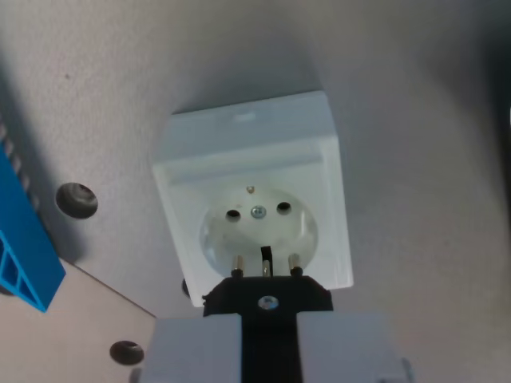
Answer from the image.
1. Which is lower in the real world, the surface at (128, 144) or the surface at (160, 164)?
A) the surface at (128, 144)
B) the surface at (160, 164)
A)
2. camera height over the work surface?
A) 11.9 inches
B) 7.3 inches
B)
